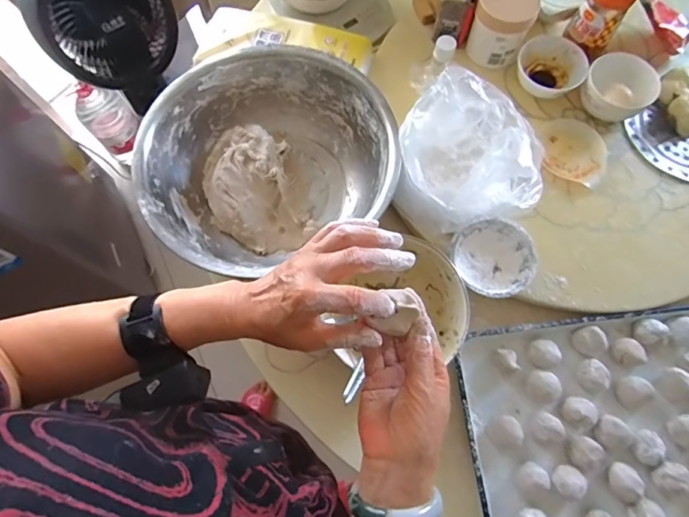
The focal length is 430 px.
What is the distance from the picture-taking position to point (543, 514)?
55.7 cm

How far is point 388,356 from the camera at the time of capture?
370 millimetres

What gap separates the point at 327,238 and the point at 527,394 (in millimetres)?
435

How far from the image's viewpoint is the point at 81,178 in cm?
150.2

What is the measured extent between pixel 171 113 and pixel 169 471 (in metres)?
0.551

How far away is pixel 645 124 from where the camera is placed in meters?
0.723

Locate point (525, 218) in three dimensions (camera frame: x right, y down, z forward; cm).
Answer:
(28.8, -6.4, 67.7)

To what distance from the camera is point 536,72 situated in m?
0.753

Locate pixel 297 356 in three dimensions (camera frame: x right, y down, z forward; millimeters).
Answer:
(-71, 148, 640)

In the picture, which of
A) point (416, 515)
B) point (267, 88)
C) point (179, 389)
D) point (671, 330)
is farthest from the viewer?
point (267, 88)

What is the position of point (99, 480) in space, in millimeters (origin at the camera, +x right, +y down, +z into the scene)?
(-137, 124, 237)

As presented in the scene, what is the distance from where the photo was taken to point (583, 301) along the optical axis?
2.044 ft

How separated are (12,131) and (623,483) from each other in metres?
1.748

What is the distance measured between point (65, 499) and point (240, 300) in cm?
17.6

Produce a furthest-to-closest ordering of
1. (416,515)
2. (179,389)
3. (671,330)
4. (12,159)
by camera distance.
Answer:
(12,159) > (671,330) > (179,389) > (416,515)

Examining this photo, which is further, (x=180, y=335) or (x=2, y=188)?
(x=2, y=188)

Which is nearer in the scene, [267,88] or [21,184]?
[267,88]

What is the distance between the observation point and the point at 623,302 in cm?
61.8

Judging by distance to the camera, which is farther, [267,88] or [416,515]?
[267,88]

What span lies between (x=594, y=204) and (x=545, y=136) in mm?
139

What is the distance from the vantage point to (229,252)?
27.71 inches

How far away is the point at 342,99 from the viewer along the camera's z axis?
2.315ft

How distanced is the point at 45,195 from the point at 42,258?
0.722 metres
